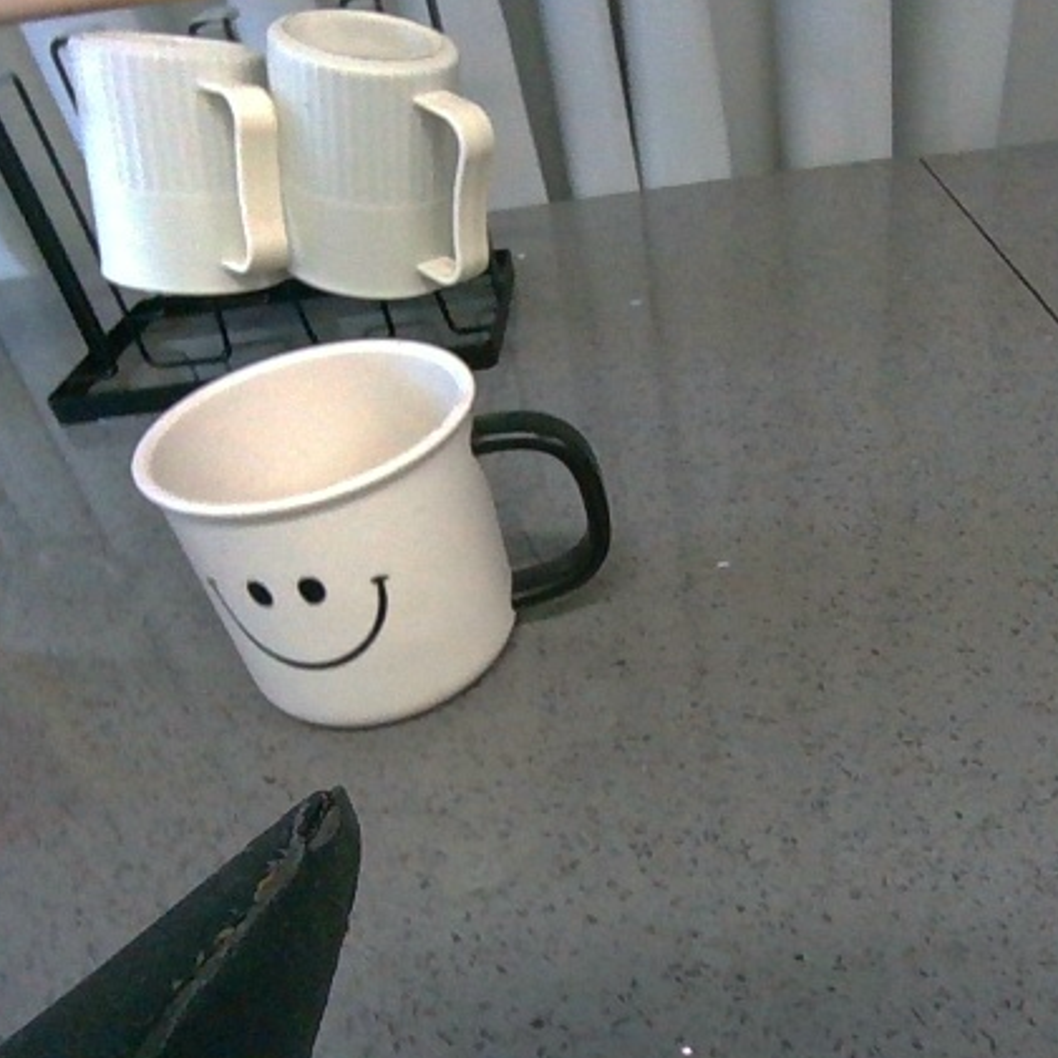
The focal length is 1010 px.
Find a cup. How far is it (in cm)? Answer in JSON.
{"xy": [328, 520], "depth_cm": 25.0}
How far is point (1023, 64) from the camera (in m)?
0.669
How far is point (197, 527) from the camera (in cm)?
25.4
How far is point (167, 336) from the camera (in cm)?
56.4
